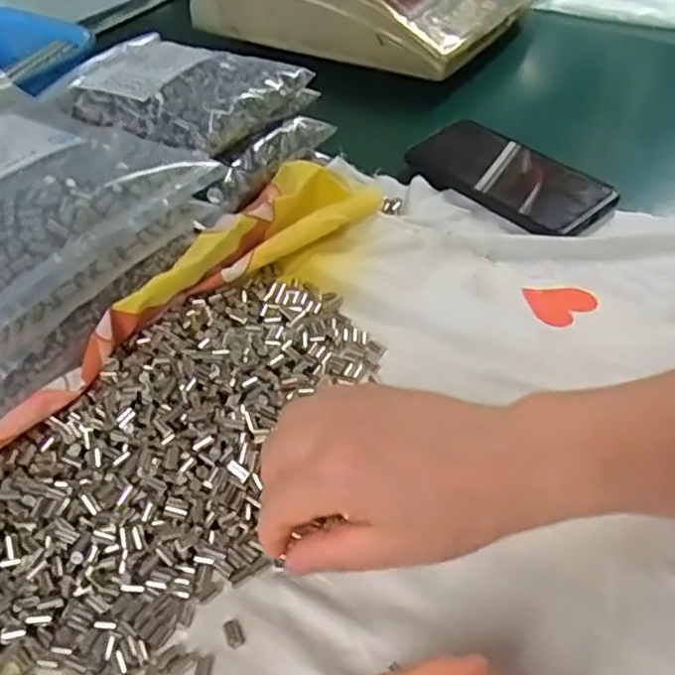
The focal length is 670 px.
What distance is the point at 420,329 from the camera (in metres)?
0.42

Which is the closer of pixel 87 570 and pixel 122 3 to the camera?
pixel 87 570

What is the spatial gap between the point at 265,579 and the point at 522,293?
0.828 ft

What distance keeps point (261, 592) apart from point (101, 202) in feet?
0.75

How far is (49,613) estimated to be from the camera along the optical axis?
30.2 cm

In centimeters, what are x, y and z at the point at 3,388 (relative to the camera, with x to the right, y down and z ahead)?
(-18.3, 2.8, 36.7)

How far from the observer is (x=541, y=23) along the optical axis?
2.633ft

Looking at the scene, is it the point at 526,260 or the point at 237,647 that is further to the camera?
the point at 526,260

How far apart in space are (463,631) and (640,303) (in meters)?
0.25

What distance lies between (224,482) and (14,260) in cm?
15.6

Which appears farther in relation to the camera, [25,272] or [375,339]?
[375,339]

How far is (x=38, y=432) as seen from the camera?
1.165 feet

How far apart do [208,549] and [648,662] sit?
0.20 meters

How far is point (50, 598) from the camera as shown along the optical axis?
0.31 metres

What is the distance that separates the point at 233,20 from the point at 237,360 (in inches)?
19.62

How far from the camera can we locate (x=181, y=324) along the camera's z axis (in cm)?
42.1

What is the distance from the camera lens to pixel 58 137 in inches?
16.03

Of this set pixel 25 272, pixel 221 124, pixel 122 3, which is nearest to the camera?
pixel 25 272

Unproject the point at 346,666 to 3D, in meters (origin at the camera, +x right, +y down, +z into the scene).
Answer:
(0.004, 0.139, 0.284)

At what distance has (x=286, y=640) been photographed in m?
0.29

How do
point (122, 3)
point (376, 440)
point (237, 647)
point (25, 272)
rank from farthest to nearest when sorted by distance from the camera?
point (122, 3)
point (25, 272)
point (237, 647)
point (376, 440)

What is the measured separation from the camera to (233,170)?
483 mm

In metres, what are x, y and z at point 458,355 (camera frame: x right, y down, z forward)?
(0.073, 0.011, 0.406)
